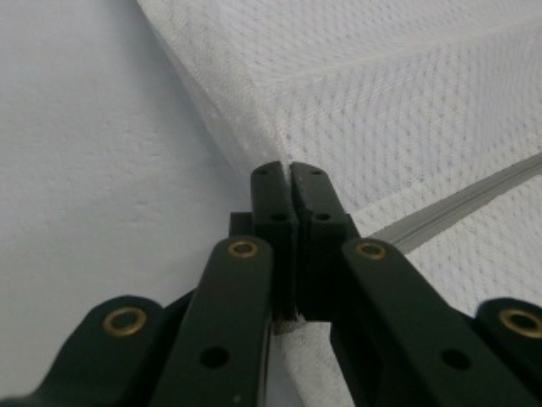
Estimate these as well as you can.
more remote of the spot at x=288, y=270 and the spot at x=200, y=163: the spot at x=200, y=163
farther one between the spot at x=356, y=82 and the spot at x=85, y=263: the spot at x=356, y=82
lens-to-spot at x=151, y=236 distance: 11.5 cm
depth at the spot at x=82, y=202: 11.1 cm
distance from camera to the spot at x=87, y=63: 12.7 cm
